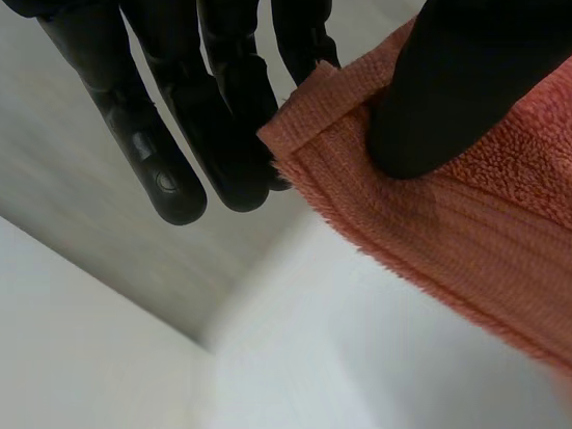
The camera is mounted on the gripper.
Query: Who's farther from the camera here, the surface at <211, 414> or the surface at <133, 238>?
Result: the surface at <133, 238>
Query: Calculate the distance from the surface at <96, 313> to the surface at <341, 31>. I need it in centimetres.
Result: 52.2 cm
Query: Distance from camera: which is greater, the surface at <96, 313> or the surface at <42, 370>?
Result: the surface at <96, 313>
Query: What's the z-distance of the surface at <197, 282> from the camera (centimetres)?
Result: 64.5 cm
